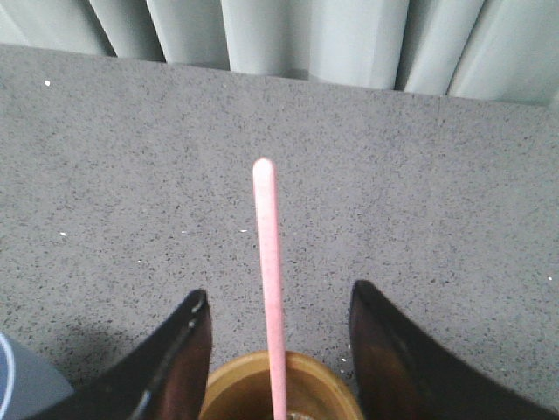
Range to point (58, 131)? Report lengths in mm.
456 mm
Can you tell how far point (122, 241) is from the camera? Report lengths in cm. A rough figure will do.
38 cm
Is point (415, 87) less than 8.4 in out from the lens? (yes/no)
No
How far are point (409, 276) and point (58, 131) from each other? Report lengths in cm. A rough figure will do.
38 cm
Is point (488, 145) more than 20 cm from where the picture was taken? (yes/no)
Yes
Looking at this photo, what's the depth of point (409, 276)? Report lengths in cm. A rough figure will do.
34 cm
